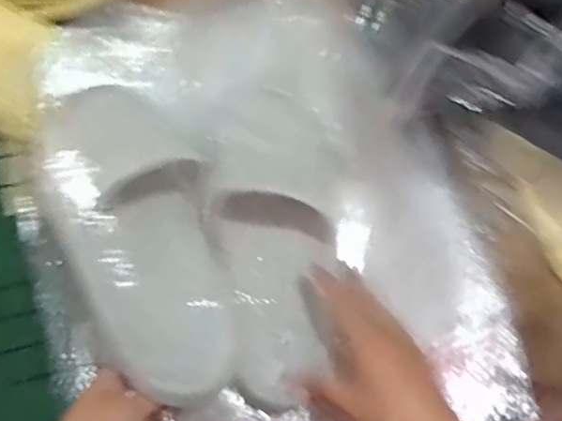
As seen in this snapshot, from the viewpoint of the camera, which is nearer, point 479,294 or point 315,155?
point 479,294

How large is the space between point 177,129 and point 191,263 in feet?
0.390

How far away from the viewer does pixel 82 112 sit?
508mm

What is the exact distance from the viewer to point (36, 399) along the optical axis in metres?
0.495

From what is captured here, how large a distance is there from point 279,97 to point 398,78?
0.105 metres

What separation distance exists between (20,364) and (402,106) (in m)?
0.391

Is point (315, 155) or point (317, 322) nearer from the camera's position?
point (317, 322)

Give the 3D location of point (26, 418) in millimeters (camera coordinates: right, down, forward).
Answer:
(-209, 173, 491)

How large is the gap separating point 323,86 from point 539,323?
0.282 metres

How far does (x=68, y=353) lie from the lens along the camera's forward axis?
48.3cm

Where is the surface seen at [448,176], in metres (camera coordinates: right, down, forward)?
(0.144, -0.028, 0.515)

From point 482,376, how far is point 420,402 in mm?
100

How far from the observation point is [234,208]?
1.548 ft

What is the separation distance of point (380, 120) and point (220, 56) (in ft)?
0.512

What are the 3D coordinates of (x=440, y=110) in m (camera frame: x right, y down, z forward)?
(0.138, -0.085, 0.520)

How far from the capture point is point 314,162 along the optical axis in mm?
530

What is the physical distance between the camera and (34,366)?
499mm

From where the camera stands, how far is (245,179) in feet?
1.671

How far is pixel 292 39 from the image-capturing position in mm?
558

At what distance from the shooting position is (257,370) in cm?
47.2
